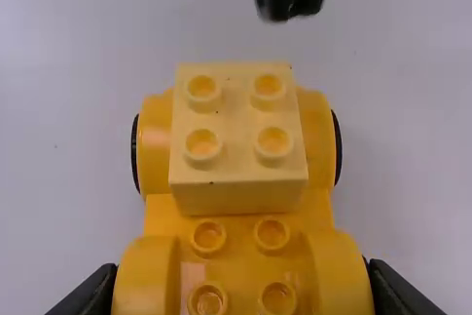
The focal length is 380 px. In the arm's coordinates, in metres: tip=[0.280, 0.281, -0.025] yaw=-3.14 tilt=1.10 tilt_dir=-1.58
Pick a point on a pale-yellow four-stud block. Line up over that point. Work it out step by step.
Pale-yellow four-stud block: pixel (238, 136)
Going straight down, the gripper lands at: (245, 285)
Error right in the image ≈ -0.002 m
Error up in the image ≈ 0.025 m
Image right, in the arm's axes = (cos(yaw), sin(yaw)) = (cos(-3.14), sin(-3.14)) = (-1.000, -0.002)
Image up, in the arm's axes = (-sin(yaw), cos(yaw)) = (0.002, -1.000)
Move = error right × image right + error up × image up = -0.002 × (-1.000, -0.002) + 0.025 × (0.002, -1.000) = (0.002, -0.025) m
Goal = tip + move = (0.280, 0.281) + (0.002, -0.025) = (0.282, 0.256) m
Distance to move = √(0.002² + (-0.025)²) = 0.025 m
Lined up to begin with (within 0.02 m)? 0.025 ≥ 0.02, so no
